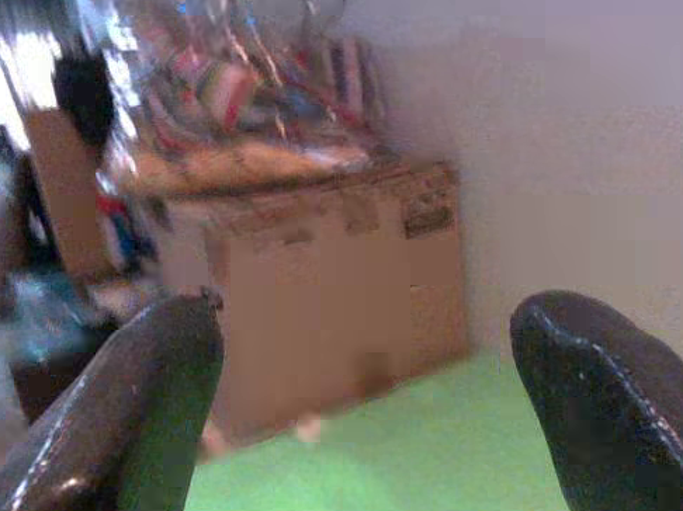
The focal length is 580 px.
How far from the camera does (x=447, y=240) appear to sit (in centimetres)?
73.6

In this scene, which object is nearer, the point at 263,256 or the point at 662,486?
the point at 662,486

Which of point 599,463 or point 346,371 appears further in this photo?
point 346,371

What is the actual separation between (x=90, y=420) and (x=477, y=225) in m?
0.695

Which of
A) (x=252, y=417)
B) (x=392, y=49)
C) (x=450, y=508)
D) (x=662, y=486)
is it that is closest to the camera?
(x=662, y=486)

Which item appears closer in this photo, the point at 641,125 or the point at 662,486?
the point at 662,486

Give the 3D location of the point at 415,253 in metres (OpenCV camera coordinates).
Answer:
(0.091, -0.002, 0.712)

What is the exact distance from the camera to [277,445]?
24.12 inches

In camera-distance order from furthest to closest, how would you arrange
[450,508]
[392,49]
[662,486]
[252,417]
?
[392,49], [252,417], [450,508], [662,486]

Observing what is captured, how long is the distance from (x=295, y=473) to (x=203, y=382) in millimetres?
521

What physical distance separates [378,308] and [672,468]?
2.095 feet

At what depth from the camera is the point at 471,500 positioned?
512 mm

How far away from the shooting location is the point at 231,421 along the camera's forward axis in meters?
0.687

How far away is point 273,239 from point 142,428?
0.552 meters

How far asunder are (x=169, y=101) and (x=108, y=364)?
668mm

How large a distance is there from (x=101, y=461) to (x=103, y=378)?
1.2cm

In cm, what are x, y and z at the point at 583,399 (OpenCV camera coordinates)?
(3.3, 1.9, 7.7)

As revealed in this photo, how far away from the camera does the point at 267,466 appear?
58.2 centimetres

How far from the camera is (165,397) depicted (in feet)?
0.230

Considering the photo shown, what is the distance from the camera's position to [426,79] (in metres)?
0.751

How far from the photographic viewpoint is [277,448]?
1.993 ft

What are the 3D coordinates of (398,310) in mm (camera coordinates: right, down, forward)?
(70, 70, 714)

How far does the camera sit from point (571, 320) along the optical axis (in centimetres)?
8.5
